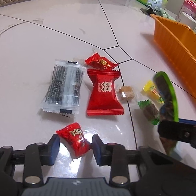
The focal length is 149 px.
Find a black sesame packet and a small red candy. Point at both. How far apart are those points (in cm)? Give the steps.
Black sesame packet: pixel (63, 88), depth: about 18.9 cm
Small red candy: pixel (75, 140), depth: about 15.4 cm
Offset in the image plane: about 5.9 cm
Depth offset = 18.9 - 15.4 = 3.5 cm
Total distance = sqrt(offset in the image plane^2 + depth offset^2) = sqrt(5.9^2 + 3.5^2) = 6.9 cm
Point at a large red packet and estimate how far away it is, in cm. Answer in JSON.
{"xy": [104, 92], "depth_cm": 19.2}
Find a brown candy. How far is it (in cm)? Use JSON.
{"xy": [126, 93], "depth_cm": 21.4}
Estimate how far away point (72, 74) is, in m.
0.204
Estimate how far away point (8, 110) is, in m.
0.187
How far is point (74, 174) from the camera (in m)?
0.156
